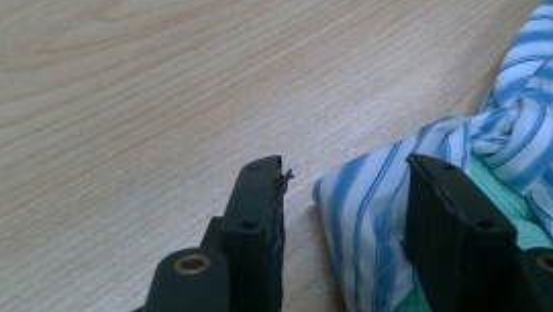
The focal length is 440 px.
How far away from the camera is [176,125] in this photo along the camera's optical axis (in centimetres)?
14.2

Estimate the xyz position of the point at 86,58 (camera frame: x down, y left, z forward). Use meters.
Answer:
(-0.032, 0.062, 0.149)

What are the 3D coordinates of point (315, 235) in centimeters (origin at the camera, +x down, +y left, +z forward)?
(2.4, -1.2, 13.2)

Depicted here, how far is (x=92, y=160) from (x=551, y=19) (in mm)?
156

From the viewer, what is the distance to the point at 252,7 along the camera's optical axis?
15.8cm

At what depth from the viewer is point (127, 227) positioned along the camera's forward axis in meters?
0.131

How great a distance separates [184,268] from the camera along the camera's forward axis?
7.0cm

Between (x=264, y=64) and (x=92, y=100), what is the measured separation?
2.21 inches

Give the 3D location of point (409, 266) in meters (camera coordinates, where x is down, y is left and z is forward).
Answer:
(0.024, -0.028, 0.093)

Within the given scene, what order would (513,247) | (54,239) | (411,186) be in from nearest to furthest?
1. (513,247)
2. (411,186)
3. (54,239)

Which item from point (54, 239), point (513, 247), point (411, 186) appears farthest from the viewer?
point (54, 239)

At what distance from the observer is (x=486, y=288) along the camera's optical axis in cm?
6.9

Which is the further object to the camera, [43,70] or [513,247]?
[43,70]

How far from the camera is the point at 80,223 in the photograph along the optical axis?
0.428 feet

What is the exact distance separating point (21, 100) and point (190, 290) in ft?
0.362

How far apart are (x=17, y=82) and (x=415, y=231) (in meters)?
0.129

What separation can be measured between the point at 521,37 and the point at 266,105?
0.086 metres

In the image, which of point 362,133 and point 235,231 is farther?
point 362,133

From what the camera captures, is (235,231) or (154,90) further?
(154,90)

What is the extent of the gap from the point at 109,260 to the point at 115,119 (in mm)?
44

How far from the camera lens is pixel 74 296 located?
0.407 feet

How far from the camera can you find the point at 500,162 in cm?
12.3

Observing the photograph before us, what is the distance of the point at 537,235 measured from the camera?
121 millimetres
